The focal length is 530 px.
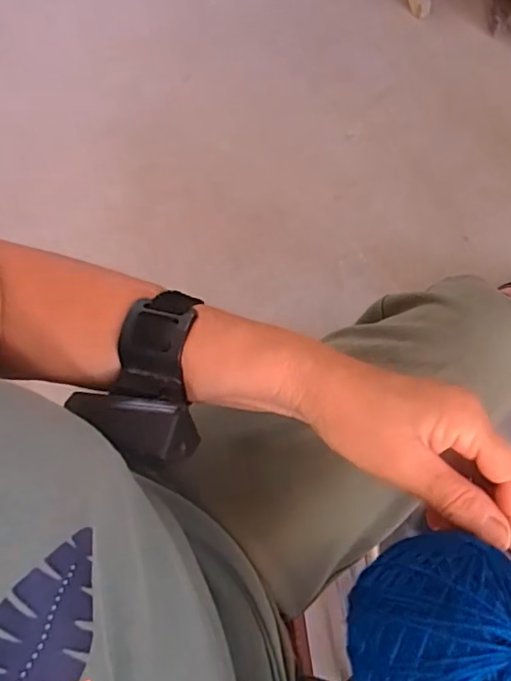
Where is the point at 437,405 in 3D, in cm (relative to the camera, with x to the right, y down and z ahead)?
(8.9, 3.0, 24.8)

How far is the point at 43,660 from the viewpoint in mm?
201

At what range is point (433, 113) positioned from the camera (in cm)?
96.8

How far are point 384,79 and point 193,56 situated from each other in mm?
458

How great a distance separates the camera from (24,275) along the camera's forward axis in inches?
12.75

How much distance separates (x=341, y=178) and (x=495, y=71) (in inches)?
15.69

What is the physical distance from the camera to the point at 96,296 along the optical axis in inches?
12.57

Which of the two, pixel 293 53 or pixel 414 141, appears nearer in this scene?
pixel 414 141

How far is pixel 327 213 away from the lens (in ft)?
3.141

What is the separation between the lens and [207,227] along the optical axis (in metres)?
1.049

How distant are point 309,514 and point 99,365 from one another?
0.545 feet

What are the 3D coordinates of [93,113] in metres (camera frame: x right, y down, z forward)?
(-0.363, -0.543, 1.301)

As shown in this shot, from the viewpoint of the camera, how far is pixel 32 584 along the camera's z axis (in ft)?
0.681

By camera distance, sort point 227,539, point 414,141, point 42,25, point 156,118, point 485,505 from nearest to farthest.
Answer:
point 485,505 < point 227,539 < point 414,141 < point 156,118 < point 42,25

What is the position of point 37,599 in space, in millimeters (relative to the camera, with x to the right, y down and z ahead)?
(-70, 86, 207)

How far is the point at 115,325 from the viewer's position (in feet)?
1.038

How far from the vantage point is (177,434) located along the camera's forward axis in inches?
11.62

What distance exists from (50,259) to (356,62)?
979mm

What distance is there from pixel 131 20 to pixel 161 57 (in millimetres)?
207

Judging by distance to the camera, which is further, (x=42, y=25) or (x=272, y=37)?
(x=42, y=25)

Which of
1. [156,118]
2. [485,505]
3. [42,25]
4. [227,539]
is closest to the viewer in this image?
[485,505]

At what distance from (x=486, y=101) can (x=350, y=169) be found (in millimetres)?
306

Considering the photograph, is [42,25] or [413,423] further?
[42,25]
